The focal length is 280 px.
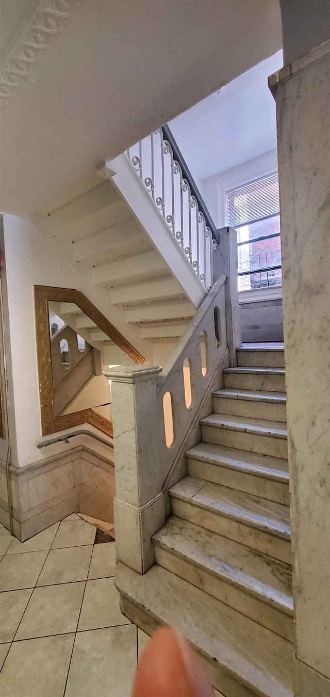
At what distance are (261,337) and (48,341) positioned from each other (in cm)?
257

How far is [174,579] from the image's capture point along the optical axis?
156 cm

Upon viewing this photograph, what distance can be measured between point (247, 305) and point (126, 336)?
1.70m

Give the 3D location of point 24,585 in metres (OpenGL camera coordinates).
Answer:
(-0.92, -1.55, -1.82)

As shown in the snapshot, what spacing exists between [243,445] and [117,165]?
2.03 meters

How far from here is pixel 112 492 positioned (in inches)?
124

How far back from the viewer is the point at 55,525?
2.45 metres

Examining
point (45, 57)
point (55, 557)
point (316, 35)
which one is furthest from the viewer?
point (55, 557)

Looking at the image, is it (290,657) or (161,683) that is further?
(290,657)

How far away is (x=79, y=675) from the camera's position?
4.22 ft

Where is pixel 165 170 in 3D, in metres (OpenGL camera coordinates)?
(0.01, 1.42, -2.23)

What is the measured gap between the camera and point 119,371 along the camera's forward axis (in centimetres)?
153

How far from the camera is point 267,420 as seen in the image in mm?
2082

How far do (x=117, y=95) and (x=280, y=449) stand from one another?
212 cm

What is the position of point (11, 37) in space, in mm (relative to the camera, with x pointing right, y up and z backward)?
(-554, 1121, -1007)

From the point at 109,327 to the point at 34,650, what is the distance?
236cm

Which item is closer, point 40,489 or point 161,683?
point 161,683

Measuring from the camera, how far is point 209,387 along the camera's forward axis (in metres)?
2.33

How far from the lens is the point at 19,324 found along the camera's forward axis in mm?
2252

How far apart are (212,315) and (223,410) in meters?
0.81

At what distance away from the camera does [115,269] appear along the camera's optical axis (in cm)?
254

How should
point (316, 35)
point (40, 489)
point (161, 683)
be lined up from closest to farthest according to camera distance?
point (161, 683), point (316, 35), point (40, 489)
